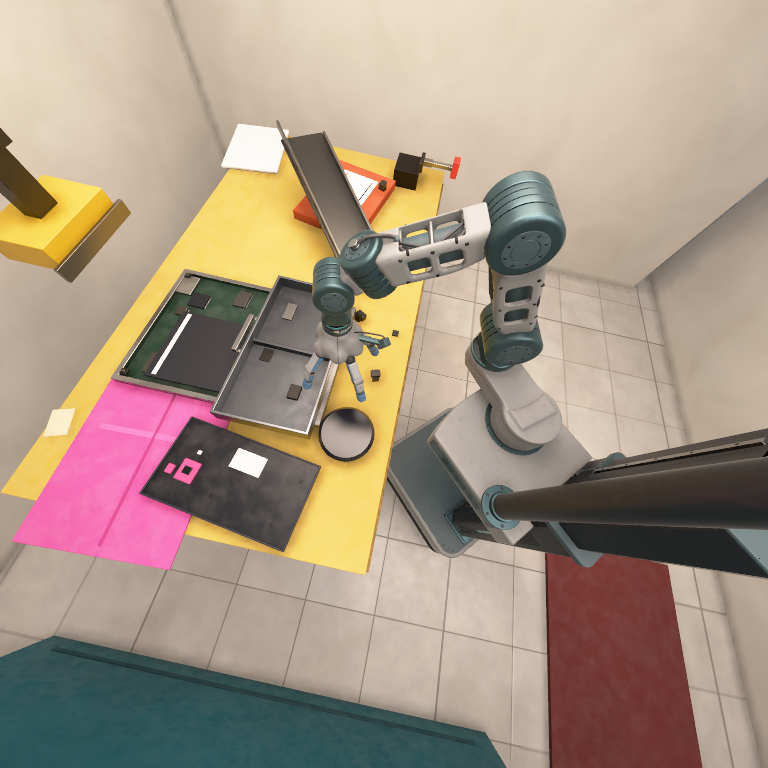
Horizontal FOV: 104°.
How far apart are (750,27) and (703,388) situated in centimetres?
155.2

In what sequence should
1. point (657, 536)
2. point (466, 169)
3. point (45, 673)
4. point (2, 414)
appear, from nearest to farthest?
1. point (657, 536)
2. point (45, 673)
3. point (2, 414)
4. point (466, 169)

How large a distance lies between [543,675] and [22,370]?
7.834ft

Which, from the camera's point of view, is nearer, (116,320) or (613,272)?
(116,320)

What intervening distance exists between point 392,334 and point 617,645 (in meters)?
1.650

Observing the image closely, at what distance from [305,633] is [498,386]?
1286 millimetres

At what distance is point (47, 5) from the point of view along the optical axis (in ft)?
3.153

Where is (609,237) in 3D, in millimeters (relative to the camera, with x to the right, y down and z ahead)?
(1438, -934, 1884)

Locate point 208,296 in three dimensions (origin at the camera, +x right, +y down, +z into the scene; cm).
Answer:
(-54.1, -27.0, 91.2)

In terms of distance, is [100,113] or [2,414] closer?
[2,414]

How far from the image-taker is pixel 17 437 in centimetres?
114.7

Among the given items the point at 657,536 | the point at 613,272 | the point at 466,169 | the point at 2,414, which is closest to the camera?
the point at 657,536

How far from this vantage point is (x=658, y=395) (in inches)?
72.26

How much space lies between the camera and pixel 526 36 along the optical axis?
1220 millimetres

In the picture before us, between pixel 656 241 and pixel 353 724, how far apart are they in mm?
2867

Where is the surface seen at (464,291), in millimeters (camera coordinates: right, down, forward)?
(553, -635, 2028)

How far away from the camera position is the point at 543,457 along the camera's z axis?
0.695 m

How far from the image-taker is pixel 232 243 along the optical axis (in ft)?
3.376

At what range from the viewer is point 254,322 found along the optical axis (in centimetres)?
89.8

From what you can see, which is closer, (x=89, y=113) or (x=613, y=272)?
(x=89, y=113)

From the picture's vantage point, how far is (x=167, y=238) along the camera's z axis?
5.345 ft

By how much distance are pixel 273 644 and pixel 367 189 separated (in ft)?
6.043

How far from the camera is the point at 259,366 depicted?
2.645 ft
